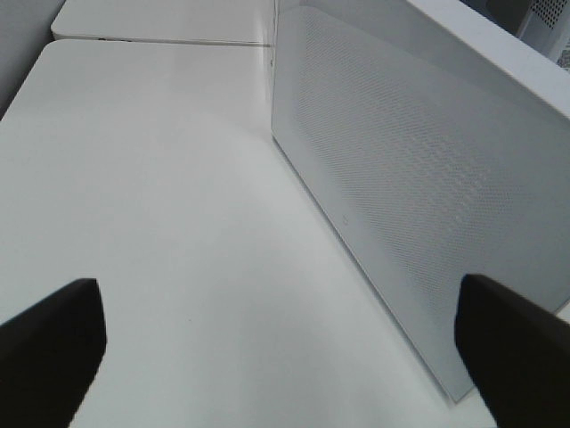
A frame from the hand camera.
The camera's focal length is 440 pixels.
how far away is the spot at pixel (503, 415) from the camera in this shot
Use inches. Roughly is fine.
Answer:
4 inches
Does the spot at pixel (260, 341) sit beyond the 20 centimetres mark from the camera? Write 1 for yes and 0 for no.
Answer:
1
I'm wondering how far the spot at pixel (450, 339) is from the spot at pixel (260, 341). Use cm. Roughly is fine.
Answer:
13 centimetres
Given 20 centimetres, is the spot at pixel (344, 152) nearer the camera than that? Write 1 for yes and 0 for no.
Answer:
0
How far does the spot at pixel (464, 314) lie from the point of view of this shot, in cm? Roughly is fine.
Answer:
12 centimetres
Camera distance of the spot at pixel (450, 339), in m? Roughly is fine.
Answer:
0.28 metres
